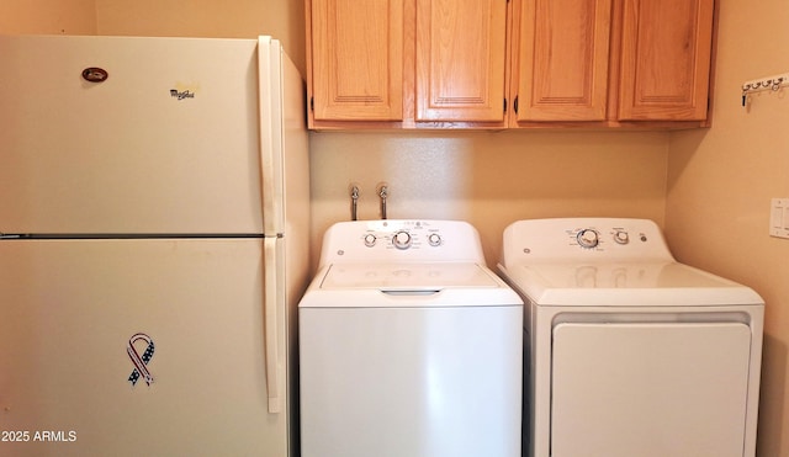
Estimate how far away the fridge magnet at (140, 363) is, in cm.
124.0
